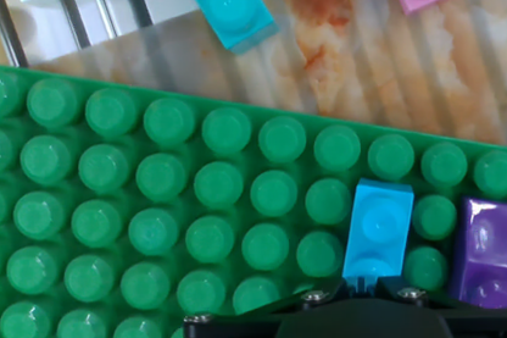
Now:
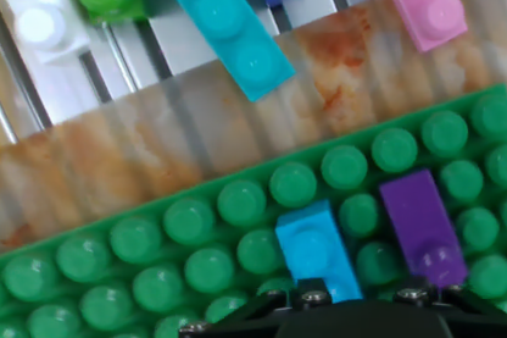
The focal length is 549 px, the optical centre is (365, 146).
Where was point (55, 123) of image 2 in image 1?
[31, 65]
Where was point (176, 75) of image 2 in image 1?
[156, 23]
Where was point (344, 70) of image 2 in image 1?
[328, 29]
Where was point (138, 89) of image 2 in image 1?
[117, 36]
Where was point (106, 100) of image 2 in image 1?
[85, 46]
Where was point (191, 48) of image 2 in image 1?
out of view
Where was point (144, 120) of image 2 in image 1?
[121, 67]
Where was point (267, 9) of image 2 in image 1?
out of view
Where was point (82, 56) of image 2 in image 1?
out of view
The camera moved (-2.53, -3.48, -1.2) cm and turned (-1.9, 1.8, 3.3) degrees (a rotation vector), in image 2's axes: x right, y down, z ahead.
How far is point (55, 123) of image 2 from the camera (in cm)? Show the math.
In image 1: (31, 65)
Lens distortion: small
With the camera's turn undone = (31, 65) rotated by (1.9, -1.8, -3.3) degrees = (0, 65)
Shift in y = 65 - 123 = -58 px
Pixels from centre = 65 - 146 = -81 px
Depth = (focal length * move down - pixels from centre * move ahead) / shift = (549 * (-3.48) - (-81) * (-1.2)) / (-58) = (-1910.52 - 97.2) / (-58) = -2007.72 / (-58) = 34.6 cm
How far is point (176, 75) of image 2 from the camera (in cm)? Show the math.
In image 1: (156, 23)
Lens distortion: small
With the camera's turn undone = (156, 23) rotated by (1.9, -1.8, -3.3) degrees = (127, 15)
Shift in y = 15 - 75 = -60 px
Pixels from centre = 15 - 146 = -131 px
Depth = (focal length * move down - pixels from centre * move ahead) / shift = (549 * (-3.48) - (-131) * (-1.2)) / (-60) = (-1910.52 - 157.2) / (-60) = -2067.72 / (-60) = 34.5 cm
